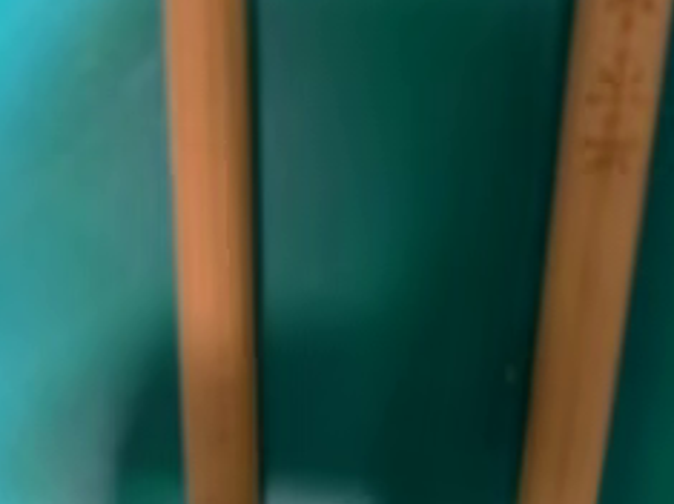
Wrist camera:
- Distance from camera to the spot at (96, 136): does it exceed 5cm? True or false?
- true
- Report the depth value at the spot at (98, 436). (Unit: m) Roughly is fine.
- roughly 0.10m
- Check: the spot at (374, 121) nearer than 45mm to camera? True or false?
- false
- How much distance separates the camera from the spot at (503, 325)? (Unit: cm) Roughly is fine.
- roughly 10cm
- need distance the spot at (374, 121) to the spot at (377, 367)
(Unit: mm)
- roughly 25mm
